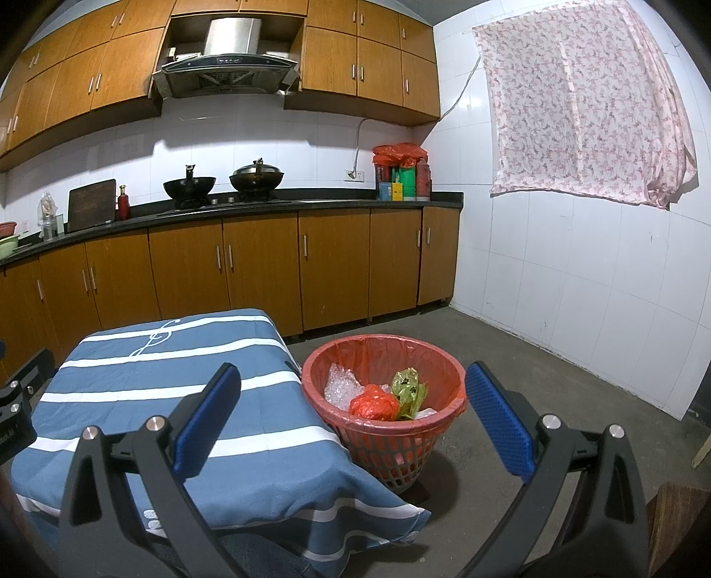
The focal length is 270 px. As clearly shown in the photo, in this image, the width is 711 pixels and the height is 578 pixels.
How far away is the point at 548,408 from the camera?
0.863 metres

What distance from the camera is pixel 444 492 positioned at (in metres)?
0.597

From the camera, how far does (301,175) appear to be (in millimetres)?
1765

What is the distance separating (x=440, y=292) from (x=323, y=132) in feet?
4.713

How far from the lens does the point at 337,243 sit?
143.1cm

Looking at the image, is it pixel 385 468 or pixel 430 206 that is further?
pixel 430 206

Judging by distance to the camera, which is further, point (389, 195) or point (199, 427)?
point (389, 195)

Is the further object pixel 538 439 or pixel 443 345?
pixel 443 345

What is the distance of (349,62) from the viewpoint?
1.296 meters

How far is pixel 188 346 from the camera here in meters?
0.488

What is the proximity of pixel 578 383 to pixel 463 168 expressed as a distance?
154.5cm

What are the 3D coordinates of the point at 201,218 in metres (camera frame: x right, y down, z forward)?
(-0.698, -0.329, 1.074)

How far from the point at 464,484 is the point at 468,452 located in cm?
14.0

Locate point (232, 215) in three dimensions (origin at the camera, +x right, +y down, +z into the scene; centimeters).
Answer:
(-56.3, -34.7, 114.3)

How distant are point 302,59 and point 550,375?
2.239 m

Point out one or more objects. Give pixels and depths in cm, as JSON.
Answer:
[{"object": "red bin", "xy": [384, 400], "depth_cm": 38.3}]

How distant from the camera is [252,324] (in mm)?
591

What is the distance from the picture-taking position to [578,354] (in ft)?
3.634
